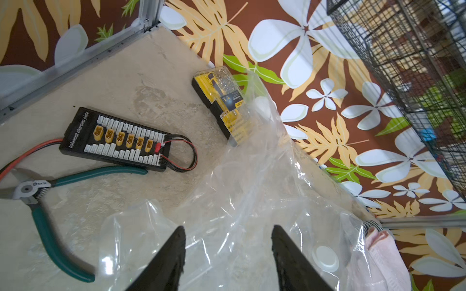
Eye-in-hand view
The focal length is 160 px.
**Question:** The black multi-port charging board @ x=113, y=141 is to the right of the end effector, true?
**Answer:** no

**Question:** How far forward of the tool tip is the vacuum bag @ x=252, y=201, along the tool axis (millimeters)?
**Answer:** 217

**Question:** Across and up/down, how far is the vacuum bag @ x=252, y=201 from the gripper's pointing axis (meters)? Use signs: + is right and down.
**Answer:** 0.047, 0.195

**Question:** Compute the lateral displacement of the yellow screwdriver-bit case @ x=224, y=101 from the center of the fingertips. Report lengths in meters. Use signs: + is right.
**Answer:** -0.017

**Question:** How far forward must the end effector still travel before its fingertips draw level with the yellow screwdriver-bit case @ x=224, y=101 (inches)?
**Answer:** 12.8

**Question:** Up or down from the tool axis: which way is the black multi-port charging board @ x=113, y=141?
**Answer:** down

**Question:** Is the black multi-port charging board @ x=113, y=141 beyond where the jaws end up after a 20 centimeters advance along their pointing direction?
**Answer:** no

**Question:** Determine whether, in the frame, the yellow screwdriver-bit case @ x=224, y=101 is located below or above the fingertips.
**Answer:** above

